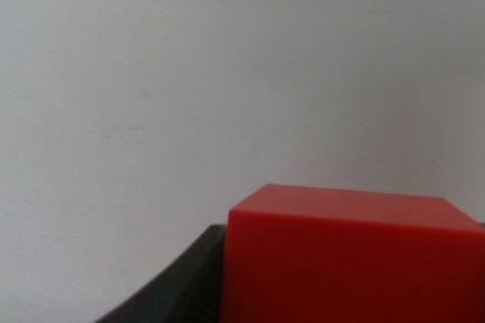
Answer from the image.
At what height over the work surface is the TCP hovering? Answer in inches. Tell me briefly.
I'd estimate 2.3 inches.
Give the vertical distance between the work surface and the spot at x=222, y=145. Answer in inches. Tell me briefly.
Its height is 0.0 inches.
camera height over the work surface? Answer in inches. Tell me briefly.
It's 7.2 inches up.
